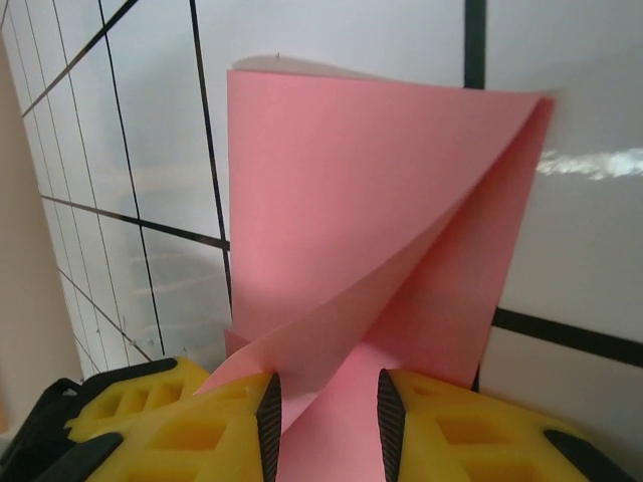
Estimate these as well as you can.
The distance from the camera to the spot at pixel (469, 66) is 6.7 centimetres.
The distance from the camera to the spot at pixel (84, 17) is 22.0 centimetres.
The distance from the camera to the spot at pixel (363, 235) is 9.3 centimetres.
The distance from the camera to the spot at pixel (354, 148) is 9.0 centimetres.
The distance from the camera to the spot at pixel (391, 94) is 8.0 centimetres.
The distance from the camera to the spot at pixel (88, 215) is 32.2 centimetres.
